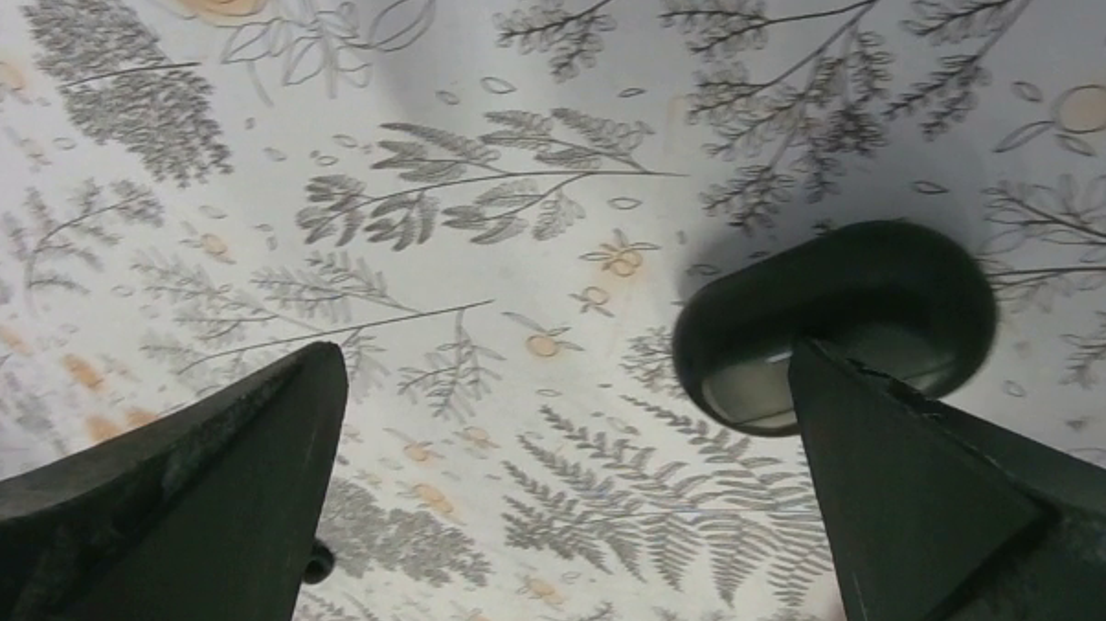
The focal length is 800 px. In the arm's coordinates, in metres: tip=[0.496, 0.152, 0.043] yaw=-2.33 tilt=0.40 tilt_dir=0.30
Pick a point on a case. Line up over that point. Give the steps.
Case: at (833, 305)
Where the gripper would land: (632, 232)
Offset right in the picture ≈ 0.045 m
Offset up in the picture ≈ 0.008 m (measured in the arm's xy plane; from this camera angle, the point appears below the landing spot)
Picture right, in the arm's axes = (cos(yaw), sin(yaw)) = (cos(-2.33), sin(-2.33)) = (-0.688, -0.725)
Picture up, in the arm's axes = (-sin(yaw), cos(yaw)) = (0.725, -0.688)
Move = offset right * picture right + offset up * picture up = 0.045 * (-0.688, -0.725) + 0.008 * (0.725, -0.688) = (-0.025, -0.038) m
Goal = tip + move = (0.496, 0.152) + (-0.025, -0.038) = (0.471, 0.114) m
Distance to move = sqrt((-0.025)^2 + (-0.038)^2) = 0.045 m
Lined up to begin with (within 0.02 m)? 0.045 >= 0.02, so no
